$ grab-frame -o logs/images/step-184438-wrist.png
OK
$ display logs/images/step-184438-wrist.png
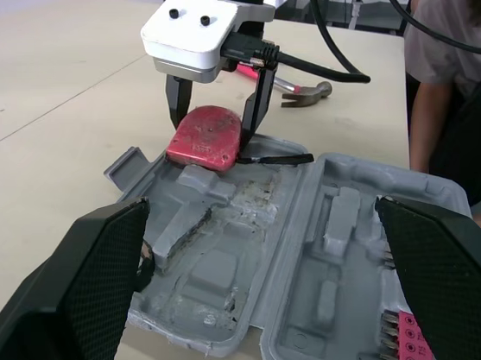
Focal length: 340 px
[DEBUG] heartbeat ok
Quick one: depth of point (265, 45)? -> The z-distance from the camera to point (265, 45) is 19.5 cm.
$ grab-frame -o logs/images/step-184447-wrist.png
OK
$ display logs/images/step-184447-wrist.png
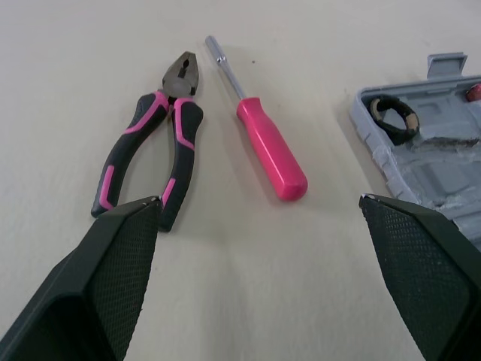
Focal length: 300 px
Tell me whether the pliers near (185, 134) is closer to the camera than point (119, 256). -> no
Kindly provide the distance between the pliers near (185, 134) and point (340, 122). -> Going straight from the pliers near (185, 134) to point (340, 122) covers 13.5 cm.
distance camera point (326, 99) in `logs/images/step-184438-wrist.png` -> From the lens, point (326, 99) in `logs/images/step-184438-wrist.png` is about 42.8 cm away.
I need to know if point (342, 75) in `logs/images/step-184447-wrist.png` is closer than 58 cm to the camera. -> yes
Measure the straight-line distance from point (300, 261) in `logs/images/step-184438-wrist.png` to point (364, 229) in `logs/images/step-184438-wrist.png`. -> Point (364, 229) in `logs/images/step-184438-wrist.png` lies at a distance from point (300, 261) in `logs/images/step-184438-wrist.png` of about 5.9 cm.
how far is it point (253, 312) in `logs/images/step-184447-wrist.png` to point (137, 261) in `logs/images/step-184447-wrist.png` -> The actual distance between point (253, 312) in `logs/images/step-184447-wrist.png` and point (137, 261) in `logs/images/step-184447-wrist.png` is close to 11.2 cm.
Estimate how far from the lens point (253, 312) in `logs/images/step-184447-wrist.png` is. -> Seen from the camera, point (253, 312) in `logs/images/step-184447-wrist.png` lies at a depth of 17.1 cm.
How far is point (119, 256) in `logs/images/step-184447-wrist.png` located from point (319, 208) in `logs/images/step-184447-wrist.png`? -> The estimated distance from point (319, 208) in `logs/images/step-184447-wrist.png` to point (119, 256) in `logs/images/step-184447-wrist.png` is 16.2 cm.
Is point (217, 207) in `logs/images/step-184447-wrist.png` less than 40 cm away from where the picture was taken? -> yes
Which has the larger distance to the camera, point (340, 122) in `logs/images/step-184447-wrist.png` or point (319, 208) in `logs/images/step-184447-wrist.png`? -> Of the two, point (340, 122) in `logs/images/step-184447-wrist.png` and point (319, 208) in `logs/images/step-184447-wrist.png`, the farther is point (340, 122) in `logs/images/step-184447-wrist.png`.
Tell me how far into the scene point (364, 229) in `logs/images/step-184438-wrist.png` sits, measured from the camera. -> The camera depth at point (364, 229) in `logs/images/step-184438-wrist.png` is 24.8 cm.
